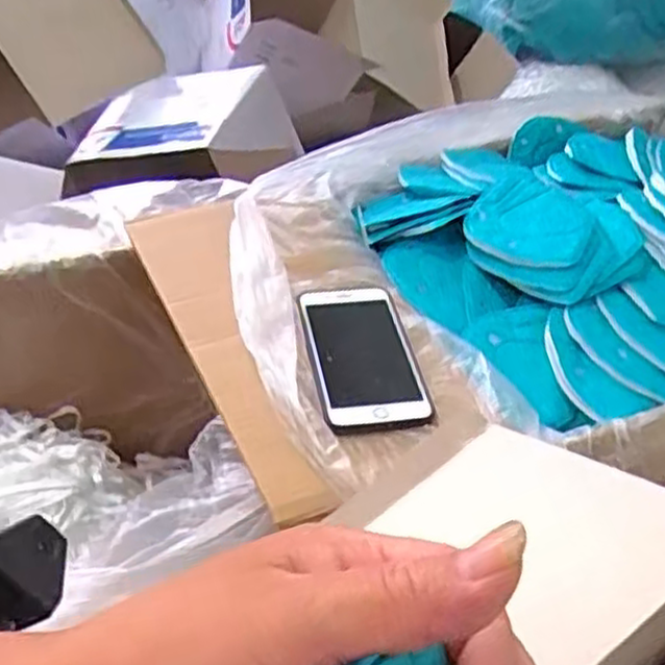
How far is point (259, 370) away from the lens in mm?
593

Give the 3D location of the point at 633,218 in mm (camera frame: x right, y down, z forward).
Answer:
(287, -109, 760)

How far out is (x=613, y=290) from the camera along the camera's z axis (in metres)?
0.685

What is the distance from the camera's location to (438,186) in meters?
0.831

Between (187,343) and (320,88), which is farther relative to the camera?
(320,88)

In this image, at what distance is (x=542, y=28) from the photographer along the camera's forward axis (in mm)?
1540

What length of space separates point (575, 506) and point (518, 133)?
655mm

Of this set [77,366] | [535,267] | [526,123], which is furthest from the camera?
[526,123]

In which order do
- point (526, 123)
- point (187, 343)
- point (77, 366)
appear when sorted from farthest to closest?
point (526, 123), point (77, 366), point (187, 343)

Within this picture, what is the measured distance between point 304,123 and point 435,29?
1.037ft

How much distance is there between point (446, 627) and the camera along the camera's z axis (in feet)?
0.591

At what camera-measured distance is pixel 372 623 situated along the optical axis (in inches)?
7.07

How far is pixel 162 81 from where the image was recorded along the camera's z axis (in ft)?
3.700

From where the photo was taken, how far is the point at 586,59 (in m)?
1.536

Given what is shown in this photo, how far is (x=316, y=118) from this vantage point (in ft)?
4.287

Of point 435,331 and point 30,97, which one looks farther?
point 30,97

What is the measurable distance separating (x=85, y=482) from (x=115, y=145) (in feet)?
1.766

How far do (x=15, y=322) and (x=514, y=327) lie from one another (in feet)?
1.537

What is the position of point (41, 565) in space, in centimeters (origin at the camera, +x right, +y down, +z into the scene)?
(-9.9, 7.9, 26.3)

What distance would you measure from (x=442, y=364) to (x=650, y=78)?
115.4 centimetres

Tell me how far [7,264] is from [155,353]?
6.81 inches

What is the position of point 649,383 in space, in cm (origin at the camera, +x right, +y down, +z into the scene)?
(25.7, 4.1, 64.0)

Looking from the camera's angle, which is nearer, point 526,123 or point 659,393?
point 659,393
